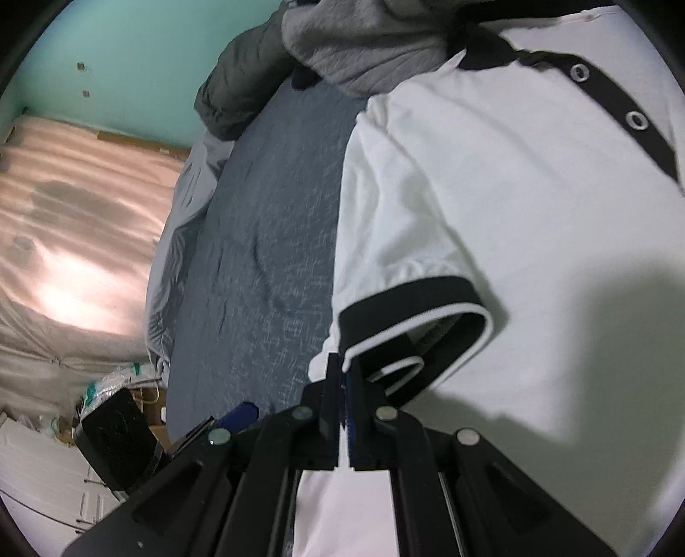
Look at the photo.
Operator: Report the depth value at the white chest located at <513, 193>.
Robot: 4.0 in
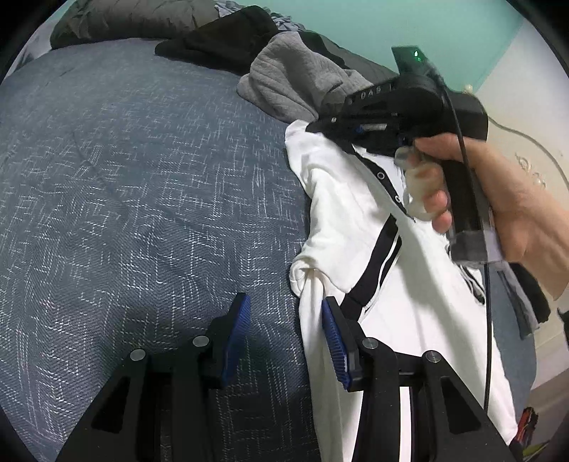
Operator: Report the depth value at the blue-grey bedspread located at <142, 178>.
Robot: 5.5 in
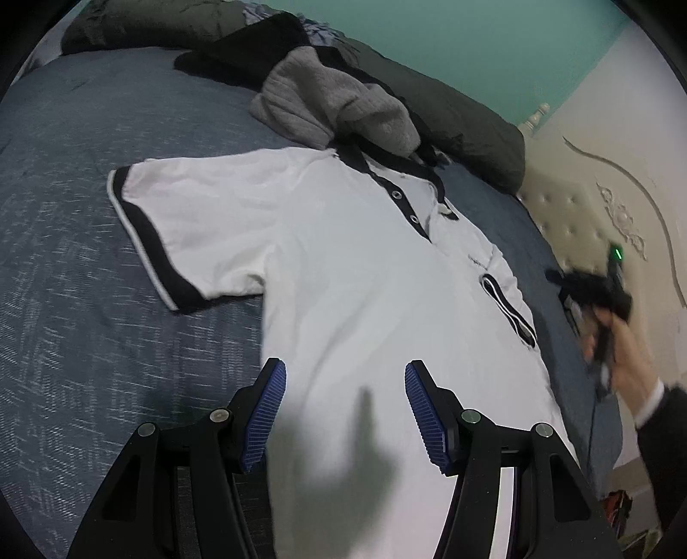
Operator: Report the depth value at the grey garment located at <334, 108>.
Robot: 13.4 in
